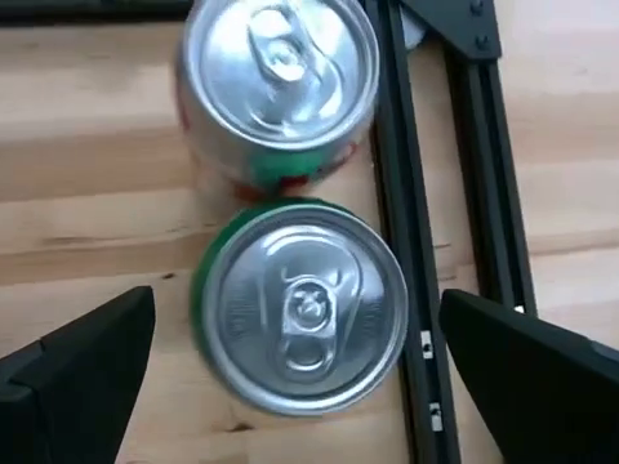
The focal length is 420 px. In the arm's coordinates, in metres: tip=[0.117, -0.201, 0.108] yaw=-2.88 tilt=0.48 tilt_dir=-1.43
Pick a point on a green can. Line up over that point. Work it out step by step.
Green can: at (299, 309)
Going straight down, the gripper lands at: (308, 302)
Error right in the picture ≈ -0.004 m
Error up in the picture ≈ -0.002 m
Picture right, in the arm's axes = (cos(yaw), sin(yaw)) = (cos(-2.88), sin(-2.88)) = (-0.966, -0.259)
Picture up, in the arm's axes = (-sin(yaw), cos(yaw)) = (0.259, -0.966)
Move = error right × picture right + error up × picture up = -0.004 × (-0.966, -0.259) + (-0.002) × (0.259, -0.966) = (0.003, 0.003) m
Goal = tip + move = (0.117, -0.201) + (0.003, 0.003) = (0.120, -0.198) m
Length of the move = √(0.003² + 0.003²) = 0.004 m
Lined up before moving (within 0.02 m)? 0.004 < 0.02, so yes
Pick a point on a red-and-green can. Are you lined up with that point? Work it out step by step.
Red-and-green can: at (280, 77)
Going straight down, the gripper lands at: (308, 302)
Error right in the picture ≈ -0.008 m
Error up in the picture ≈ 0.060 m
Picture right, in the arm's axes = (cos(yaw), sin(yaw)) = (cos(-2.88), sin(-2.88)) = (-0.966, -0.259)
Picture up, in the arm's axes = (-sin(yaw), cos(yaw)) = (0.259, -0.966)
Move = error right × picture right + error up × picture up = -0.008 × (-0.966, -0.259) + 0.060 × (0.259, -0.966) = (0.023, -0.056) m
Goal = tip + move = (0.117, -0.201) + (0.023, -0.056) = (0.140, -0.257) m
Length of the move = √(0.023² + (-0.056)²) = 0.061 m
Lined up (within 0.02 m)? 0.061 ≥ 0.02, so no
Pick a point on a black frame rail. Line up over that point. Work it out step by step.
Black frame rail: at (428, 259)
Going straight down, the gripper lands at: (308, 302)
Error right in the picture ≈ 0.082 m
Error up in the picture ≈ 0.016 m
Picture right, in the arm's axes = (cos(yaw), sin(yaw)) = (cos(-2.88), sin(-2.88)) = (-0.966, -0.259)
Picture up, in the arm's axes = (-sin(yaw), cos(yaw)) = (0.259, -0.966)
Move = error right × picture right + error up × picture up = 0.082 × (-0.966, -0.259) + 0.016 × (0.259, -0.966) = (-0.075, -0.037) m
Goal = tip + move = (0.117, -0.201) + (-0.075, -0.037) = (0.042, -0.238) m
Length of the move = √((-0.075)² + (-0.037)²) = 0.084 m
Lined up before moving (within 0.02 m)? 0.084 ≥ 0.02, so no
